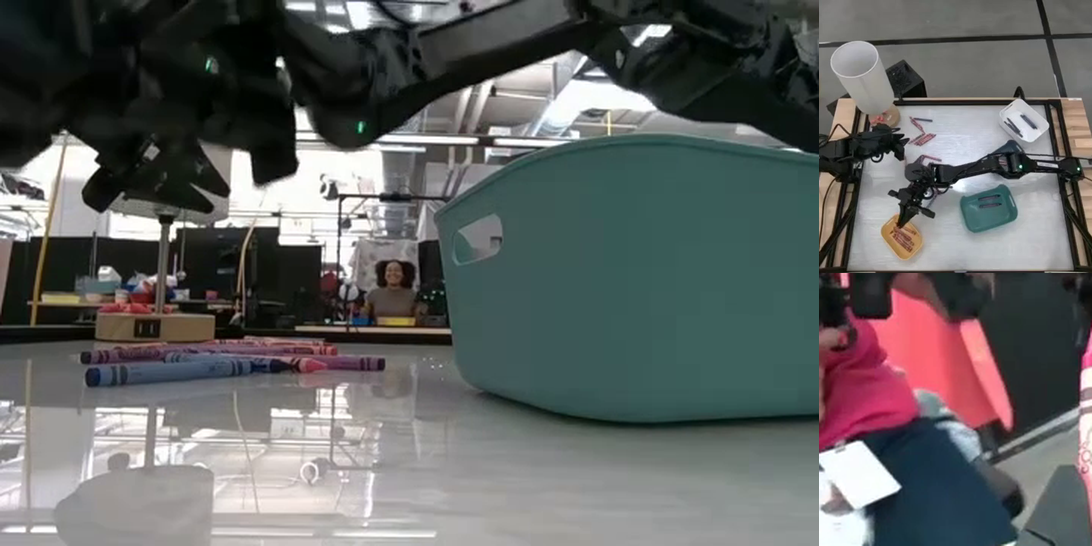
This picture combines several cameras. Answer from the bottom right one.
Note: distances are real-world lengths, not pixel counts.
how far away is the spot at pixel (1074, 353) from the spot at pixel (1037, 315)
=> 23 centimeters
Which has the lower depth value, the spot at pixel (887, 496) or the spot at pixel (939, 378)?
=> The spot at pixel (887, 496)
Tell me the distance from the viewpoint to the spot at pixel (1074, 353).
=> 186 centimeters
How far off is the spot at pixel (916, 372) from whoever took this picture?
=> 167 centimeters
